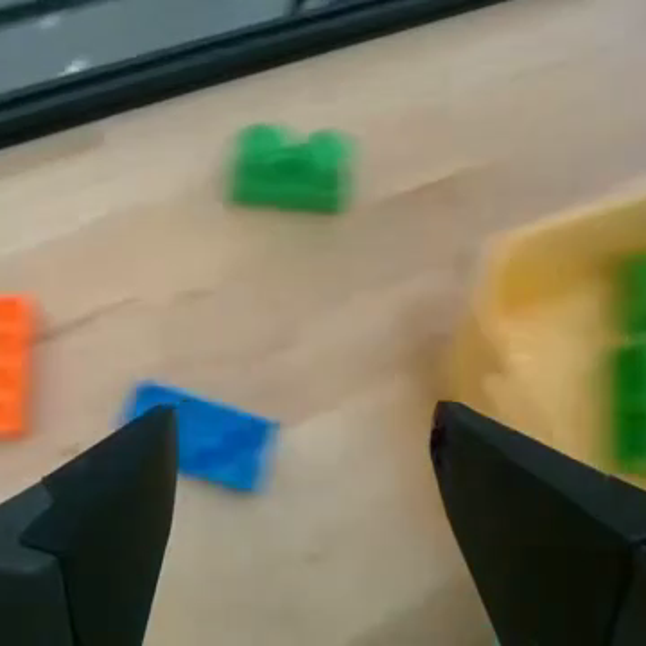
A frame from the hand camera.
Input: How long is it, the green block at [289, 171], in mm?
Output: About 61 millimetres
Input: Tell me how far into the scene the green block at [289, 171] sits, measured from the camera. In mm, please.
Output: About 306 millimetres
Input: the green block at [289, 171], width
In mm, please.
Output: About 41 millimetres
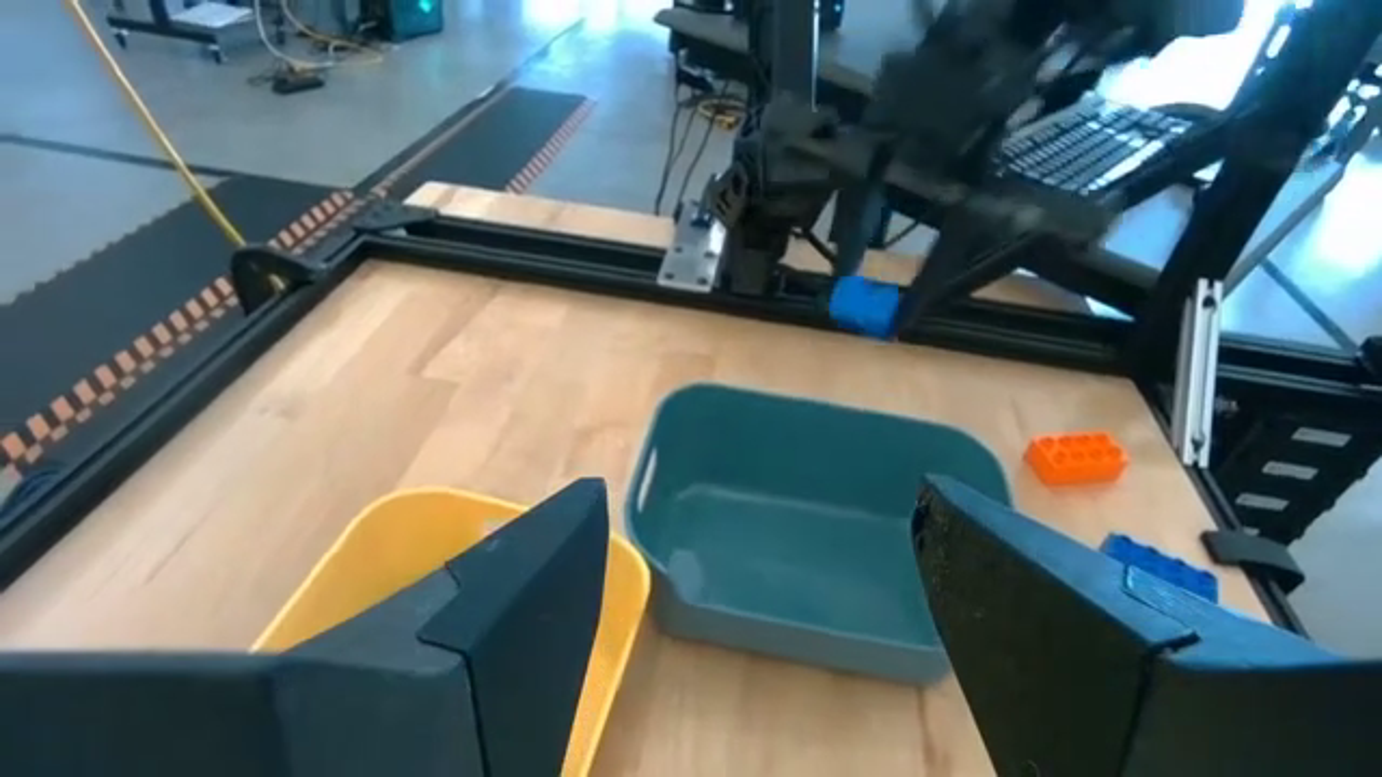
Input: How long is it, the orange studded block, in mm?
Output: About 74 millimetres
Input: Tell me how far into the scene the orange studded block sits, measured from the camera. In mm, please.
Output: About 513 millimetres
Input: the orange studded block, width
In mm, please.
Output: About 39 millimetres
